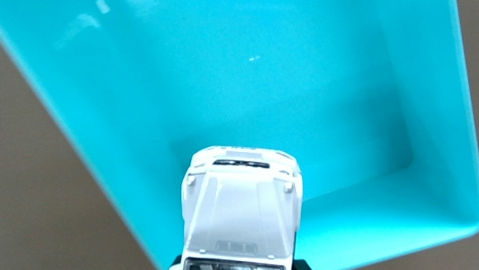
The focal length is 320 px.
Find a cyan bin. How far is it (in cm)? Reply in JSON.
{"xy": [321, 59], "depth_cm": 28.5}
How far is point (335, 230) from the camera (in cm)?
29.0
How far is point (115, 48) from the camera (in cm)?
27.2
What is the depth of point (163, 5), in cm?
26.7
